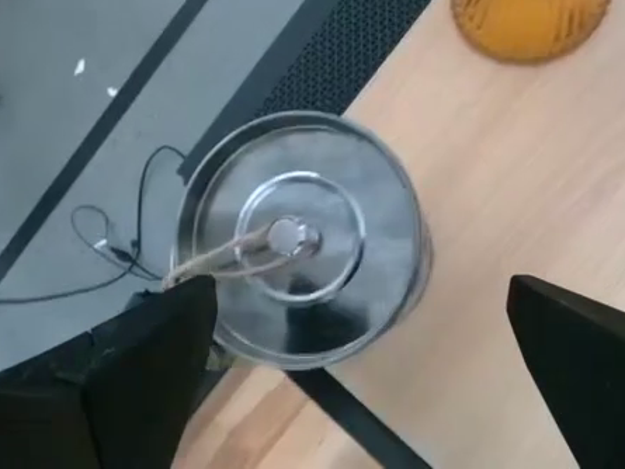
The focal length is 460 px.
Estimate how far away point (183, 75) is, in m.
1.426
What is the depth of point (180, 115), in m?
1.409
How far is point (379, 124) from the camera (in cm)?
22.0
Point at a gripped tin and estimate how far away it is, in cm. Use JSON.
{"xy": [304, 167], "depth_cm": 13.7}
